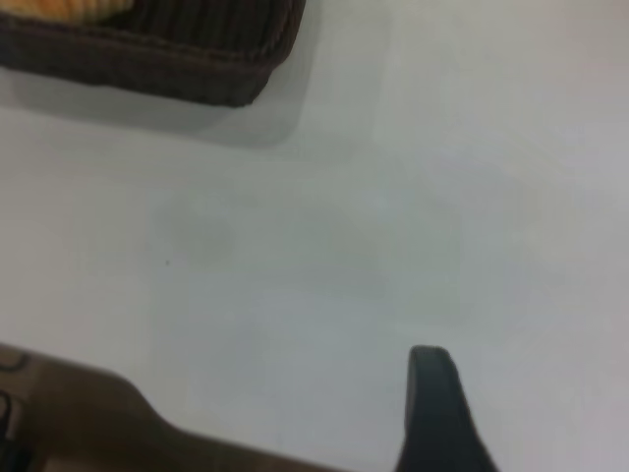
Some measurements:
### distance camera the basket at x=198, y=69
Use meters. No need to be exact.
0.43 meters

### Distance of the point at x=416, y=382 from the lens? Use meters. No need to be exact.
0.11 meters

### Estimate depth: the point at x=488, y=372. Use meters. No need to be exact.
0.43 meters

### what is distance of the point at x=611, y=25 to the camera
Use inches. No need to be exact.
23 inches

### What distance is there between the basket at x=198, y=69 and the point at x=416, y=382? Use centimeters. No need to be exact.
37 centimeters

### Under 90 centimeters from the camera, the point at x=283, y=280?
yes

